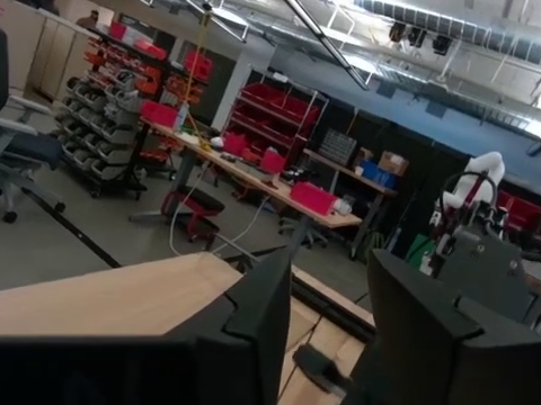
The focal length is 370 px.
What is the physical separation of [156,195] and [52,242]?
147.5 cm

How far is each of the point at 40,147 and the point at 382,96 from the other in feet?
12.95

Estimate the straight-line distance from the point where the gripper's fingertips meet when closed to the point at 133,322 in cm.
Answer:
29.9

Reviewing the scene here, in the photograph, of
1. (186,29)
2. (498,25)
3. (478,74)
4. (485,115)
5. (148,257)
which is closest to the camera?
(148,257)

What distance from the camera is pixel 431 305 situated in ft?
0.22

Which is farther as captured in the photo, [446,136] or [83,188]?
[446,136]

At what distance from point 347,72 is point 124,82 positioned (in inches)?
120.22

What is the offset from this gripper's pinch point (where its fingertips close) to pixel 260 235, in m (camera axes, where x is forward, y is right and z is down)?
(3.506, -0.105, 0.307)

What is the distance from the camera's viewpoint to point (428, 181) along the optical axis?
4226 millimetres

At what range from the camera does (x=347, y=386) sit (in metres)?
0.31

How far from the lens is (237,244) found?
316.2 centimetres

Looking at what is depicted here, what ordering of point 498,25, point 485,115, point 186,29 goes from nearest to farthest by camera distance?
1. point 498,25
2. point 485,115
3. point 186,29

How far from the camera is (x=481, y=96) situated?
3.87m

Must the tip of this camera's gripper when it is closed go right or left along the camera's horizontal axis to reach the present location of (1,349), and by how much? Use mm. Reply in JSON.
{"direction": "left", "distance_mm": 46}

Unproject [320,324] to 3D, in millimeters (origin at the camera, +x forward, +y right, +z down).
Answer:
(814, 114, 276)

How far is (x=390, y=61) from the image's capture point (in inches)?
174.48

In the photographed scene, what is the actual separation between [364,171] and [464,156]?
1222 mm

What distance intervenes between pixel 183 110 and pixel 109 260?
1.34 metres

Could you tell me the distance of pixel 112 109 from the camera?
3.04m

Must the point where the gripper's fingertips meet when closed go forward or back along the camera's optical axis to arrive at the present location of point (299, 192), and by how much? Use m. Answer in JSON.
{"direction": "forward", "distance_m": 2.298}

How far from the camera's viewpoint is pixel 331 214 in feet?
8.23

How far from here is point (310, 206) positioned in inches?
93.77

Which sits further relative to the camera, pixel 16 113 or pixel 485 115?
pixel 485 115

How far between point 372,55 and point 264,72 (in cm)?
150.5

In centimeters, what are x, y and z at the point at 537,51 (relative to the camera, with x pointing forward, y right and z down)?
(292.1, 228.9, -130.5)

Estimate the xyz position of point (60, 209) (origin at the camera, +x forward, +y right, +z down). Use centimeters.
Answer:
(265.2, -144.8, 5.2)
